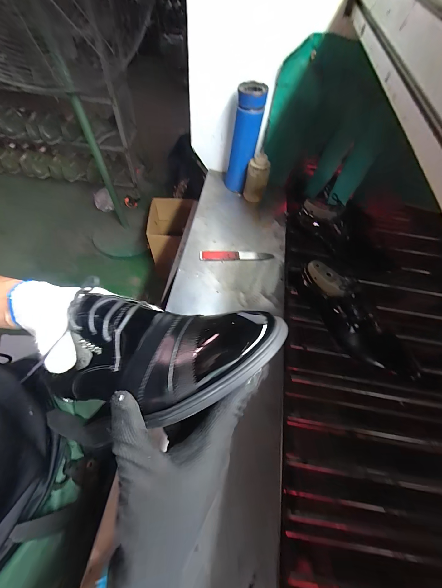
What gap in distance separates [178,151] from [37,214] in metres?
1.222

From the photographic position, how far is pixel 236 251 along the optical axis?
1.752 feet

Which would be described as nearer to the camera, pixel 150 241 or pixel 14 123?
pixel 150 241

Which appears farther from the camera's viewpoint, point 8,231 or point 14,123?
point 8,231

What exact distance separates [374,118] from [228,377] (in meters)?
0.630

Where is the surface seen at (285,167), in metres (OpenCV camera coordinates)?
(0.171, -0.336, 0.616)

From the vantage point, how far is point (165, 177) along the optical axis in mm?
1644

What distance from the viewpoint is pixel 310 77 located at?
1.576ft

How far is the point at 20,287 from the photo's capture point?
27.8cm

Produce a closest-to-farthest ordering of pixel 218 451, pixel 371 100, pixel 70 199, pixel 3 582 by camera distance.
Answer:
pixel 218 451
pixel 3 582
pixel 371 100
pixel 70 199

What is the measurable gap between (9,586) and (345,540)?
1.862 ft

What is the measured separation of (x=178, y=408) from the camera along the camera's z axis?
0.589 feet

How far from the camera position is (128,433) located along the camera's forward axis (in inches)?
6.96

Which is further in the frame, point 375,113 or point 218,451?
point 375,113

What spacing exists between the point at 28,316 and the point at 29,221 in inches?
79.52

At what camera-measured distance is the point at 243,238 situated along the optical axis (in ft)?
1.854

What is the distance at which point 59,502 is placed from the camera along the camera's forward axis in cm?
36.5

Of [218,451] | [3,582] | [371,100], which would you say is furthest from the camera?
[371,100]

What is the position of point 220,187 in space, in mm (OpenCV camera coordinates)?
(-1, -305, 660)

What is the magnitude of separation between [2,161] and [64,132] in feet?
1.592

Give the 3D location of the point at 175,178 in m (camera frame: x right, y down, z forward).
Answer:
(-0.318, -0.804, 1.610)

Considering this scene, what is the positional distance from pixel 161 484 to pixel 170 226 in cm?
119.6

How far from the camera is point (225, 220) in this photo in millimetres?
601
